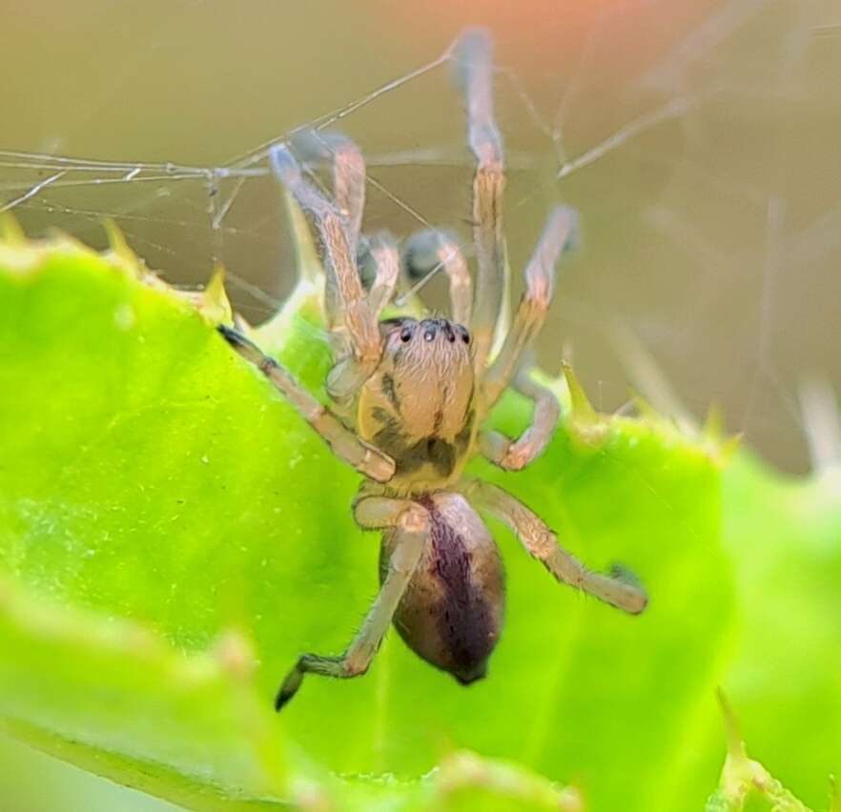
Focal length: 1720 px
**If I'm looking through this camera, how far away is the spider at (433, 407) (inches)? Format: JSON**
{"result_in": 1.8}

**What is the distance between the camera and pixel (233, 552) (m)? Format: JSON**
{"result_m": 0.034}

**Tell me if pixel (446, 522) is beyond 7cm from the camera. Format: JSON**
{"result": false}

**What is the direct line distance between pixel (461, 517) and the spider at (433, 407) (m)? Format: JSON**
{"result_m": 0.003}

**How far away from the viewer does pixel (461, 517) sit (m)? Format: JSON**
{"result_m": 0.044}

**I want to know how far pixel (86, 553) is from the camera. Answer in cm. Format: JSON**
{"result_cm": 3.3}

